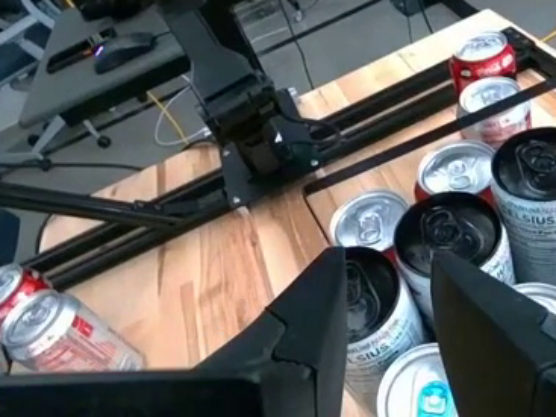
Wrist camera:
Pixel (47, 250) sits 72.2 centimetres from the camera.
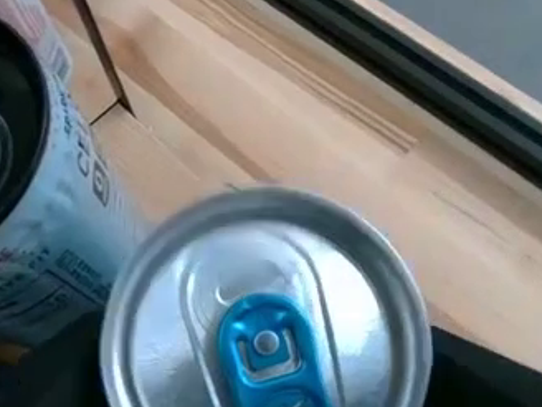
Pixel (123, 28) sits 33.9 centimetres from the camera.
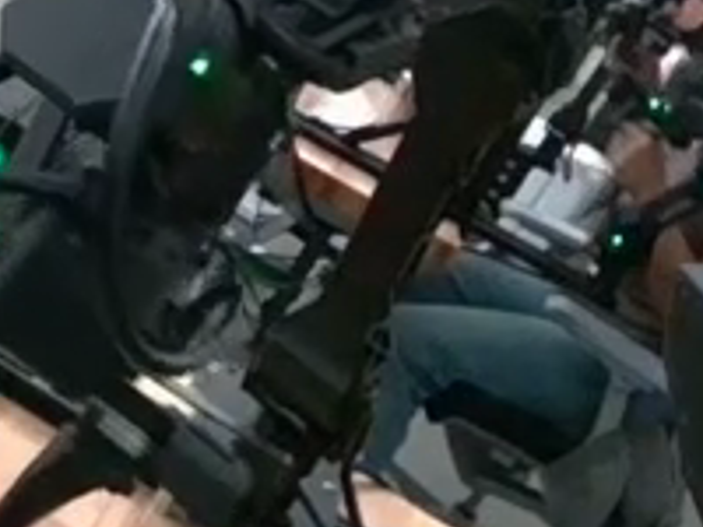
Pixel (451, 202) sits 70.0 centimetres from the camera.
